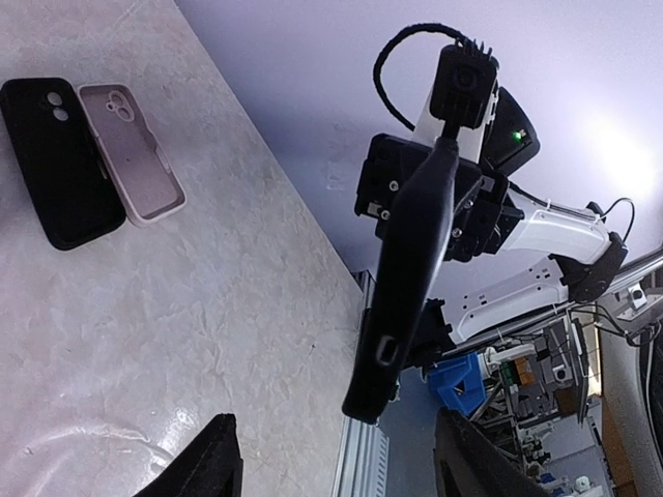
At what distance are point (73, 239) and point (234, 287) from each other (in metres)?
0.187

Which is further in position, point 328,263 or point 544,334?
point 544,334

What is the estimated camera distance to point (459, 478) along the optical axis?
0.072m

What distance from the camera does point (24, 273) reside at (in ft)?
0.585

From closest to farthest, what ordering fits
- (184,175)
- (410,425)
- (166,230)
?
(166,230) → (184,175) → (410,425)

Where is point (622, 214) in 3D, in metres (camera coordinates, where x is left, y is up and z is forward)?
(-0.629, 0.075, 0.621)

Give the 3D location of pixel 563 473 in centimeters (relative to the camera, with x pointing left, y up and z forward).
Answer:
(-223.9, -218.3, 259.1)

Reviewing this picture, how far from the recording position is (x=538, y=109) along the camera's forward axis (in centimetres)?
55.6

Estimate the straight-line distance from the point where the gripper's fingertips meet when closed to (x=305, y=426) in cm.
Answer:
32.4

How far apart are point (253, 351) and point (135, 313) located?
14.1 centimetres

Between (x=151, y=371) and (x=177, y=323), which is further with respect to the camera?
(x=177, y=323)

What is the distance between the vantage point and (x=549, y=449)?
292.8 centimetres

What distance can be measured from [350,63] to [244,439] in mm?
579

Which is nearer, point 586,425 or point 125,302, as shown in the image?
point 125,302

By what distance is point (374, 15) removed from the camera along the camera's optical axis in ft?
1.737

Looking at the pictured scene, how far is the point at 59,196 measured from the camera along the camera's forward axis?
8.57 inches

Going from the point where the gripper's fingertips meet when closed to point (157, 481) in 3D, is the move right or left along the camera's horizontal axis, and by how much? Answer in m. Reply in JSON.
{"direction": "left", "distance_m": 0.037}

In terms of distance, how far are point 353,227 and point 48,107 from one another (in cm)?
58.4

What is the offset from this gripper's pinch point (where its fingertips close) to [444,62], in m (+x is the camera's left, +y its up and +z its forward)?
(-0.063, 0.158, 0.091)

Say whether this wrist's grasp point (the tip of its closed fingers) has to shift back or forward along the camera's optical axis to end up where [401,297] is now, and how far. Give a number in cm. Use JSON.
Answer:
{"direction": "back", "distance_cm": 3.1}

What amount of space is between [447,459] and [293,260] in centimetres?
44.7

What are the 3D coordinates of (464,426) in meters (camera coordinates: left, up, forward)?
(-0.032, -0.043, 0.079)

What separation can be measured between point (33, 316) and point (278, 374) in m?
0.262

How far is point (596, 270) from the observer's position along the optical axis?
424 millimetres

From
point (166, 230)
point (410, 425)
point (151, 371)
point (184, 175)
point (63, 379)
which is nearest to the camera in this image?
point (63, 379)

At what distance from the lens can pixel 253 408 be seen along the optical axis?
325 mm

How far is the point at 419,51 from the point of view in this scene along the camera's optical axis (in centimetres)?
54.6
